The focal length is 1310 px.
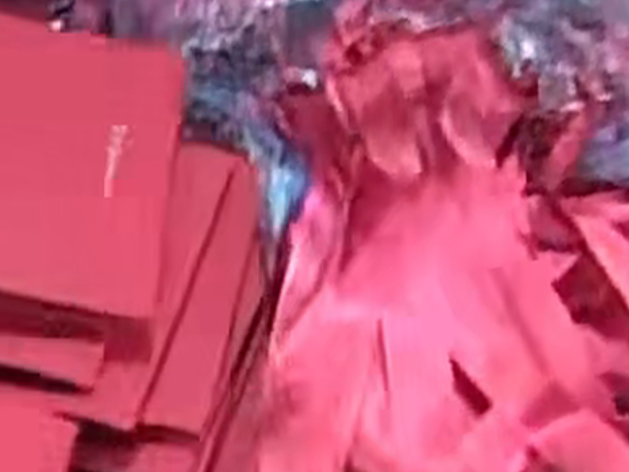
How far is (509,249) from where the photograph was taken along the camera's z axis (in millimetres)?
475

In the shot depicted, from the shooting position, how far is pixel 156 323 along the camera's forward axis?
42.8cm

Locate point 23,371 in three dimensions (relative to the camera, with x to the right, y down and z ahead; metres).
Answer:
(-0.091, 0.043, 0.403)

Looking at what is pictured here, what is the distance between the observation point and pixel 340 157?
54.2 centimetres

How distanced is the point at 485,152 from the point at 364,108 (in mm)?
58

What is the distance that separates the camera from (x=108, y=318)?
0.42 m

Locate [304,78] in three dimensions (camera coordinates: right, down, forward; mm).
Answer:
(-5, -65, 549)

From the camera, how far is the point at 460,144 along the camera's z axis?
1.597 feet

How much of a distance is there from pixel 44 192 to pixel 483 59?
0.18m

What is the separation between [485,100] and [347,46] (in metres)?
0.08

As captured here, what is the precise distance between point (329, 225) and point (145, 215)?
0.07 meters

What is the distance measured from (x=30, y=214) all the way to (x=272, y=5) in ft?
0.55

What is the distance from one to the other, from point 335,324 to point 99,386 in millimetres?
87

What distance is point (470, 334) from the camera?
44.7cm

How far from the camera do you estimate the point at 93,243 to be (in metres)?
0.44

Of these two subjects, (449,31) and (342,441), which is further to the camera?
(449,31)

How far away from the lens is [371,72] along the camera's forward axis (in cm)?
52.9

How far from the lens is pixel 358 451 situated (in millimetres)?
437

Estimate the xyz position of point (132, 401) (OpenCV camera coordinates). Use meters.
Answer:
(-0.058, 0.053, 0.414)

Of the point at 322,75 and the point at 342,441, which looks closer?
the point at 342,441
